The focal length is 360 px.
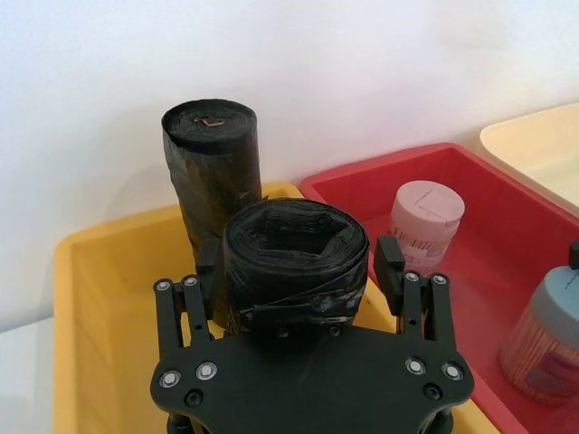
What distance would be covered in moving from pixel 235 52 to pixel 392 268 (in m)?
0.166

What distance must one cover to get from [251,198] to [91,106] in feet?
0.372

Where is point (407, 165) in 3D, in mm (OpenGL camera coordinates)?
(119, 54, -356)

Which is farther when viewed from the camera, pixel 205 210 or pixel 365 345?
pixel 205 210

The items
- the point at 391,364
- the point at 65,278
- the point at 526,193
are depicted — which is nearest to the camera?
the point at 391,364

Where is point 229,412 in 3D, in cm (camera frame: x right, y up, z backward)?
(-1.6, -5.3, -9.6)

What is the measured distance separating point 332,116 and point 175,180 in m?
0.156

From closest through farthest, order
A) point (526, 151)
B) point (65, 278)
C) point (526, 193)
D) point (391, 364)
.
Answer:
point (391, 364) → point (65, 278) → point (526, 193) → point (526, 151)

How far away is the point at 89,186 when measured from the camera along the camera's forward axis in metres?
0.241

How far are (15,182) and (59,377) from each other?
0.123 meters

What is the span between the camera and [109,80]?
8.10 inches

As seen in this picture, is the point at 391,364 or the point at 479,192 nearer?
the point at 391,364

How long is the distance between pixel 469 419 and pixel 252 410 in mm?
114

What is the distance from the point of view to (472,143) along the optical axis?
1.367 feet

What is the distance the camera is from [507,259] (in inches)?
13.31

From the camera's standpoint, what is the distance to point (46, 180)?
226mm

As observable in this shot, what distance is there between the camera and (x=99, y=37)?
190 millimetres

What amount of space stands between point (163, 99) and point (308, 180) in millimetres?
142

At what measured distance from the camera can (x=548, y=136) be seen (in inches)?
17.69

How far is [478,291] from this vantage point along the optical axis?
1.033ft

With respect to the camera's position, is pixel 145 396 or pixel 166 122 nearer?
pixel 166 122

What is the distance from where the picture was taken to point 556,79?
0.428 meters

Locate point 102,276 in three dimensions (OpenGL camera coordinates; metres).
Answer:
(-0.143, -0.044, -0.272)
